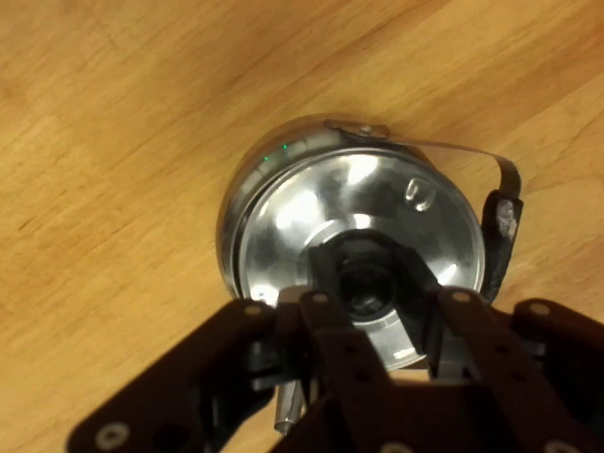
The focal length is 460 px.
distance from the black knob at 367,287 to the silver lid at 432,219?
3.9 centimeters
Please tell me the depth of the silver lid at 432,219 as seen from the camera.
18.0 centimeters
The black knob at 367,287 or the spot at 452,113: which one is nearer the camera?
the black knob at 367,287
Camera distance of the spot at 138,41?
23.2 centimeters
Please estimate how far the spot at 84,374 lies from the spot at 180,114.
18.3 centimeters
Range to the spot at 97,208?
26.0 centimeters
Tell me which of the spot at 84,374 and the spot at 422,391 sits nearer to the lens.
the spot at 422,391
How far into the scene is the spot at 180,114, counting from the camera?
24.5 centimeters
